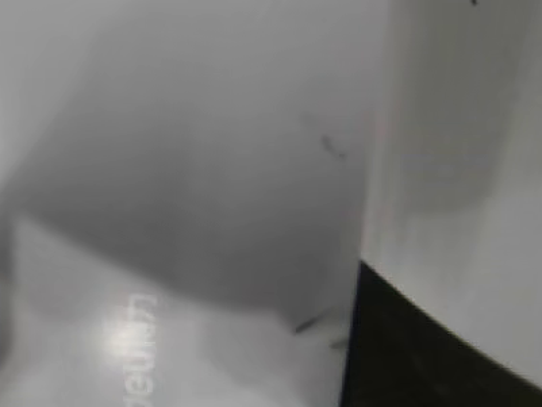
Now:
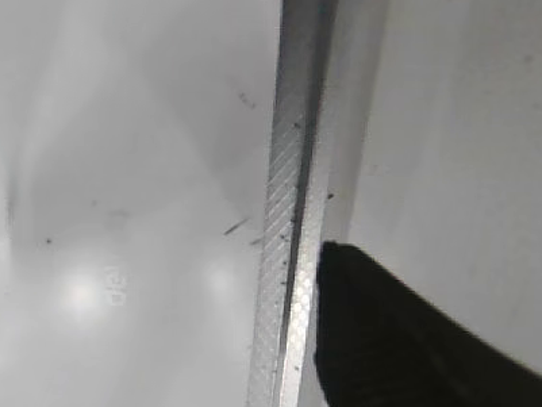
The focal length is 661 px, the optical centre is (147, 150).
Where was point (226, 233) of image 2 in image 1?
moved
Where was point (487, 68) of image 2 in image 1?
[515, 63]
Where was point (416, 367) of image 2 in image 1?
on the gripper
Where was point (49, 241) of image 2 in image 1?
moved
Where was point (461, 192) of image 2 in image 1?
[491, 189]
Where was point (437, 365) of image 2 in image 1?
on the gripper
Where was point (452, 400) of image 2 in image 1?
on the gripper
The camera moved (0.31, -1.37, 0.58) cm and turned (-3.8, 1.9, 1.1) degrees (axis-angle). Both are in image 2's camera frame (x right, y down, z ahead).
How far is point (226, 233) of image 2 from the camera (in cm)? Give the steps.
Same point in image 1: it moved, so can't triangulate
Estimated depth ~ 13.4 cm
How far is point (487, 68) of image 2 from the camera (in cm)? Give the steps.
Same point in image 1: (515, 63)
Lens distortion: small
Without the rotation = (515, 63) rotated by (3.8, -1.9, -1.1) degrees = (489, 13)
Disparity in y = 13 - 68 = -55 px
Pixels from centre = 13 - 150 = -137 px
Depth = (focal length * move down - pixels from centre * move ahead) / disparity = (661 * (-1.37) - (-137) * 0.58) / (-55) = (-905.57 - (-79.46)) / (-55) = -826.11 / (-55) = 15.0 cm
